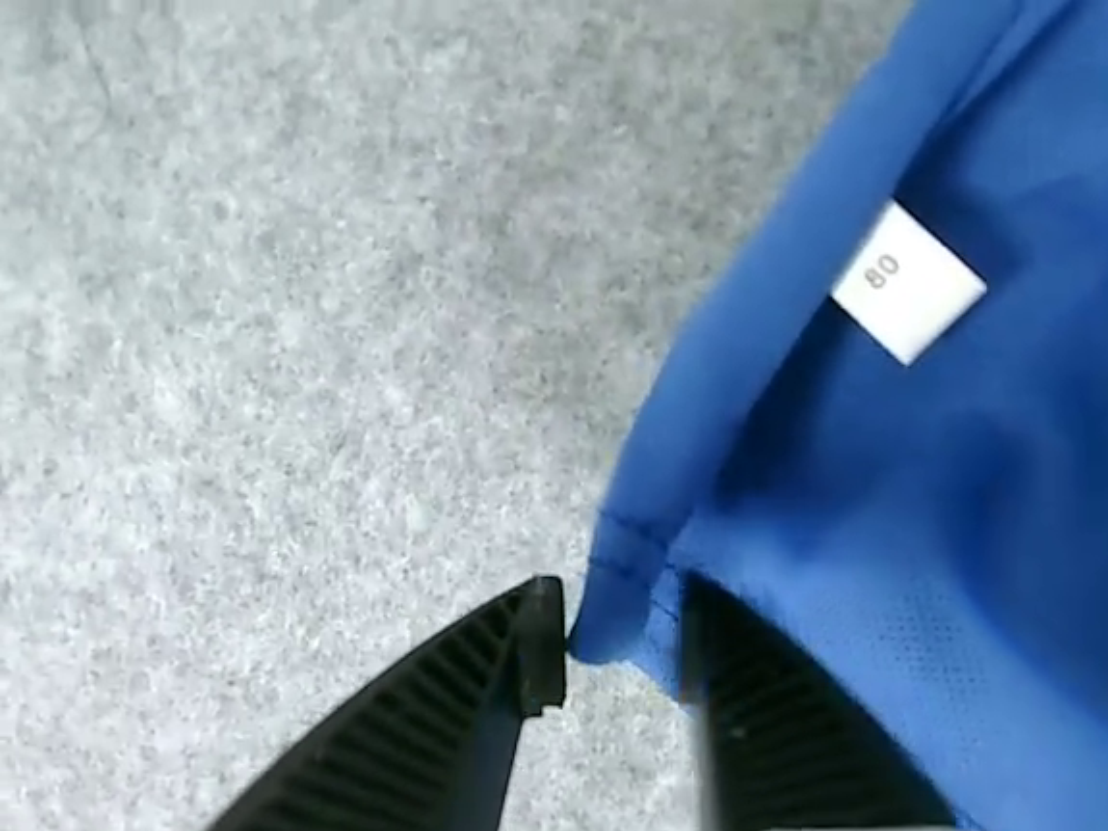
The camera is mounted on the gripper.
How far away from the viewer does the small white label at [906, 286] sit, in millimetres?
Approximately 121 millimetres.
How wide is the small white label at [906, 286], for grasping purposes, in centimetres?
Best guess: 1.6 centimetres.
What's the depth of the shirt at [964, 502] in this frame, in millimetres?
The shirt at [964, 502] sits about 123 millimetres away.
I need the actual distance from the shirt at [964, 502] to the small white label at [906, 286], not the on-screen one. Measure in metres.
approx 0.031 metres
